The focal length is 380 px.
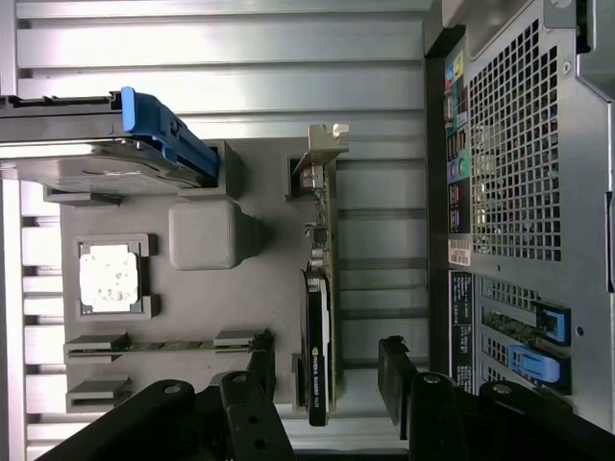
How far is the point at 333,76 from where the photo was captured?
29.9cm

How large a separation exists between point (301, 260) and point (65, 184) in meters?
0.17

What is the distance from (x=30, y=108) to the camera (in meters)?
0.15

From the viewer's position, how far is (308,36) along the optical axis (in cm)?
30.0

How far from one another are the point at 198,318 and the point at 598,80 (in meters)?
0.28

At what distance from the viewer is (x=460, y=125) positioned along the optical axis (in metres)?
0.26

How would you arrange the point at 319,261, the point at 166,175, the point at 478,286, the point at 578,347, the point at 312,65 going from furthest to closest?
1. the point at 312,65
2. the point at 478,286
3. the point at 319,261
4. the point at 166,175
5. the point at 578,347

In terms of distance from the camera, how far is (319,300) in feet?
0.72

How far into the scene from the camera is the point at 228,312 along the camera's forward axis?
11.65 inches

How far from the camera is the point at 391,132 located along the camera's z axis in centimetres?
29.9

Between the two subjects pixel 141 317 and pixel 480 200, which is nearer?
pixel 480 200

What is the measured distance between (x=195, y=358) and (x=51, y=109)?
0.21 metres

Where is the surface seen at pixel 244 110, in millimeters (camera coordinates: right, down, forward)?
(-49, -99, 301)

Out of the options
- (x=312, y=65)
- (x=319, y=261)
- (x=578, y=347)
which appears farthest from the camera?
(x=312, y=65)

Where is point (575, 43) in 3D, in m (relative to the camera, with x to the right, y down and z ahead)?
(0.105, -0.075, 0.147)

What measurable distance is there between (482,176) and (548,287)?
0.09 metres

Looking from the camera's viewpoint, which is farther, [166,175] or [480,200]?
[480,200]

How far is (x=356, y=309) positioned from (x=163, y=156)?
0.19 meters

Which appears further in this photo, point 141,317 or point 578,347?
point 141,317

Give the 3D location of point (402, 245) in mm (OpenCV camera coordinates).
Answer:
(76, 8, 299)

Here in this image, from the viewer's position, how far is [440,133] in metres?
0.28

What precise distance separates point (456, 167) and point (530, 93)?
0.289 feet

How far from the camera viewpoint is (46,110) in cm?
14.6
